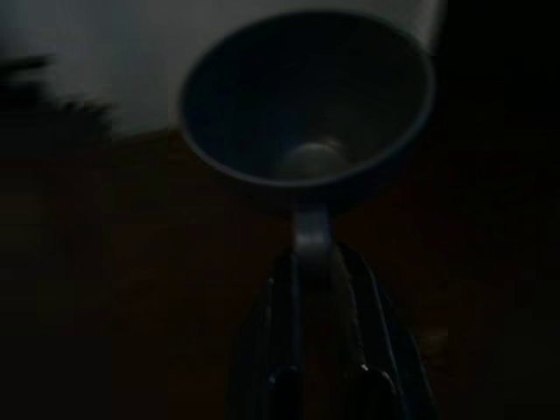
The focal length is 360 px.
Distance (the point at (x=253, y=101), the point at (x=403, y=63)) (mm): 69
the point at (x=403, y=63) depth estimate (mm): 137
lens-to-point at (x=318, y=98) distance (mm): 174
